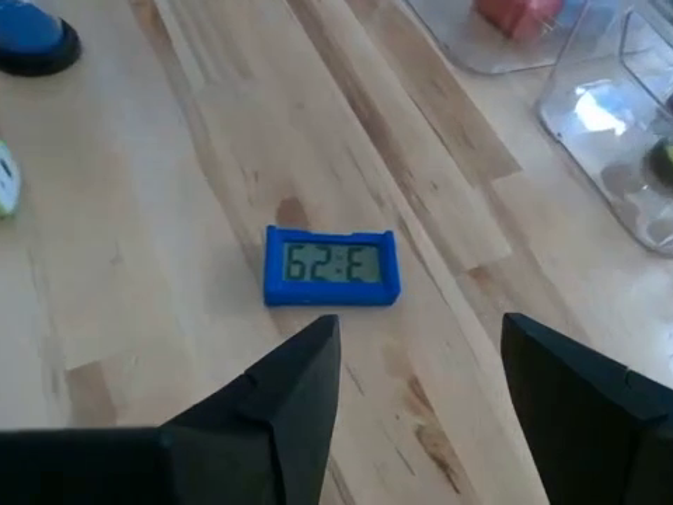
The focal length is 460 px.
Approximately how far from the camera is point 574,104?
325mm

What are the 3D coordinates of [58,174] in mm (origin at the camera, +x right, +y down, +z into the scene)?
(-135, -38, 235)

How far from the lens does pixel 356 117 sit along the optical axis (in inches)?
11.18

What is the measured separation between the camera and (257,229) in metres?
0.234

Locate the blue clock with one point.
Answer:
(331, 264)

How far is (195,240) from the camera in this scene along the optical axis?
22.6 cm

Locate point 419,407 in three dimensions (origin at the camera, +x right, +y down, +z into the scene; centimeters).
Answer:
(3.7, 6.9, 19.8)

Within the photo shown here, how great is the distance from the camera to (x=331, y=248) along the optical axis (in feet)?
0.723

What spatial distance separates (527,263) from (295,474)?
8.33 inches

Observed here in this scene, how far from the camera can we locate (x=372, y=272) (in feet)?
0.710

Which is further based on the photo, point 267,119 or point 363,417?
point 267,119

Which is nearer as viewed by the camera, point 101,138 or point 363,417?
point 363,417

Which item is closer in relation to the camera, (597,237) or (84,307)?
(84,307)

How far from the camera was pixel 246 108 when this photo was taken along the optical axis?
275 millimetres

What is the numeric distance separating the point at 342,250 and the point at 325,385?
0.448 feet

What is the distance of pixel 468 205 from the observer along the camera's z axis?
261 mm

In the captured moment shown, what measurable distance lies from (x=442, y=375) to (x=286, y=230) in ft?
0.327

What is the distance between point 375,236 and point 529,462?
4.92 inches
